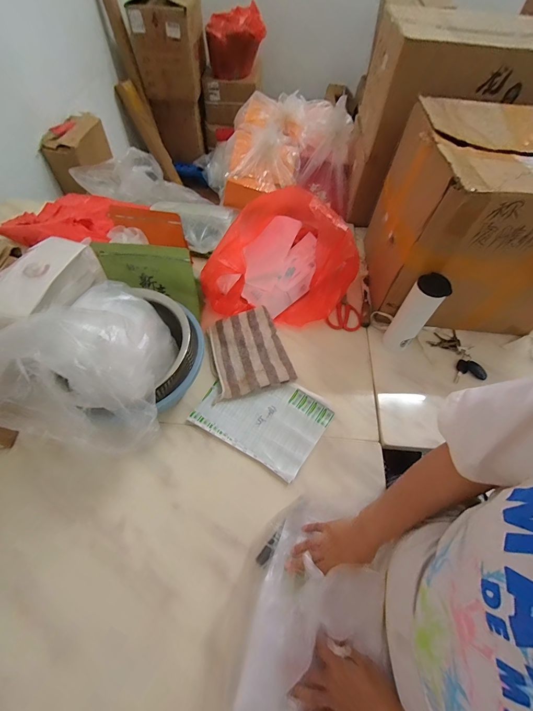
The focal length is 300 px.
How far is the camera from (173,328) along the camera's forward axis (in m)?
0.667

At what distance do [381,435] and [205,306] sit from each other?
561mm

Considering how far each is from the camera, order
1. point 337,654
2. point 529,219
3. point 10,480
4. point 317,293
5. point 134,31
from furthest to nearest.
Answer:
point 134,31, point 317,293, point 10,480, point 529,219, point 337,654

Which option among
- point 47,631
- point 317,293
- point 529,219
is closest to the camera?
point 47,631

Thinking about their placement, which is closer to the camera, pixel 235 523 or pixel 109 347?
pixel 109 347

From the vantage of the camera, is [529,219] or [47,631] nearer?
[47,631]

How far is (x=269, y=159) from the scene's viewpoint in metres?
1.033

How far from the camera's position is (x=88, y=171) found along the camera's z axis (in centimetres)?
111.4

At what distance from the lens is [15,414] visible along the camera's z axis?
0.467 meters

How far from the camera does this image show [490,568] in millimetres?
228

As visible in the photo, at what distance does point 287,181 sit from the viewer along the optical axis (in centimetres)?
102.7

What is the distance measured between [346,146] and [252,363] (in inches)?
34.44

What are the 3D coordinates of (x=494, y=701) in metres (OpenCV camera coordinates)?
(0.159, 0.241, 0.209)

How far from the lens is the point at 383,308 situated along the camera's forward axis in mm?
805

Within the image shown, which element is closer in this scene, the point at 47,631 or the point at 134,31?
the point at 47,631

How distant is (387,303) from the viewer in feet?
2.593

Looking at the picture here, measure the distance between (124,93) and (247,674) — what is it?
2.679 m

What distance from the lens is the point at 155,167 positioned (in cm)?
128.3

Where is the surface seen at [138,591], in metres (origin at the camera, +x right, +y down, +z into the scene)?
(-0.219, 0.402, 0.513)

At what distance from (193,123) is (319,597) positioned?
101.82 inches

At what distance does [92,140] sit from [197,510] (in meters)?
1.679

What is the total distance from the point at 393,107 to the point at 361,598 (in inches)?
42.62

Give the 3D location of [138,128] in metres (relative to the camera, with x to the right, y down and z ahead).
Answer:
(-0.855, -1.510, 1.999)
